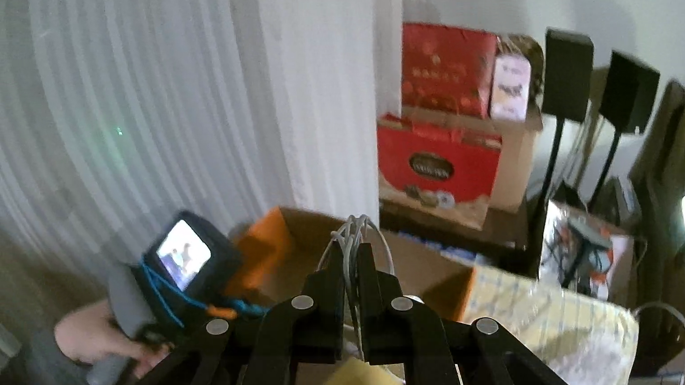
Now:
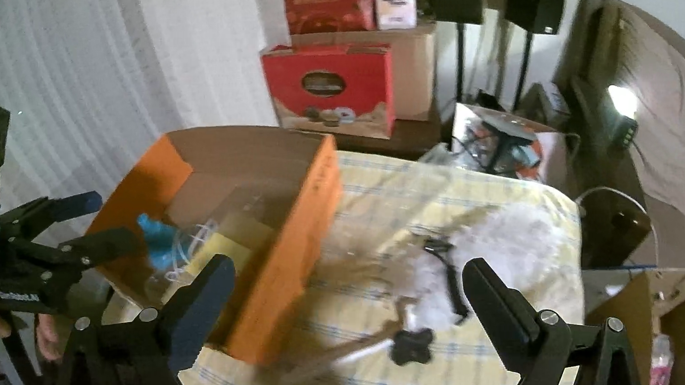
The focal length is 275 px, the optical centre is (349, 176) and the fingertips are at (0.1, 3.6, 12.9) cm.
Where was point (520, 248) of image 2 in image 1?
[597, 376]
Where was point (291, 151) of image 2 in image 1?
[429, 267]
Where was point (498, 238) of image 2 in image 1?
[586, 370]
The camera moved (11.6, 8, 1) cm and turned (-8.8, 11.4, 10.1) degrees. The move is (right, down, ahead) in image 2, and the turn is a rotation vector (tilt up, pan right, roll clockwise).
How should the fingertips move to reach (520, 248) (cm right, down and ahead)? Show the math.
Same point in image 1: (597, 376)
Lens distortion: too large to triangulate
Estimated depth: about 21.8 cm
Right of the camera: about 16.2 cm
Down from the camera: about 6.8 cm
Offset = (right, down, depth) - fingertips = (16.2, 6.8, 21.8) - (0.1, 3.6, 12.9) = (16.1, 3.2, 8.9) cm
Between the fingers? no
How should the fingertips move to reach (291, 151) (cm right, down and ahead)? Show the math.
Same point in image 1: (429, 267)
Lens distortion: too large to triangulate
Estimated depth: about 33.8 cm
Right of the camera: about -7.3 cm
Down from the camera: about -3.2 cm
Offset = (right, down, depth) - fingertips = (-7.3, -3.2, 33.8) - (0.1, 3.6, 12.9) = (-7.4, -6.8, 20.9) cm
Between the fingers? no
